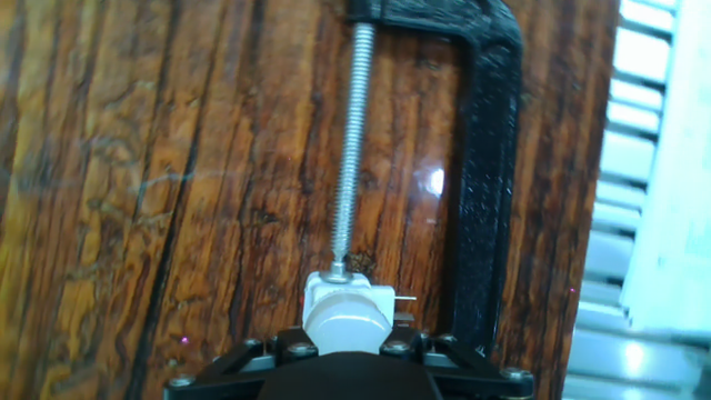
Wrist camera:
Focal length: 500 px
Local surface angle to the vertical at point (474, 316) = 87°
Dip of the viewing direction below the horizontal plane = 78°
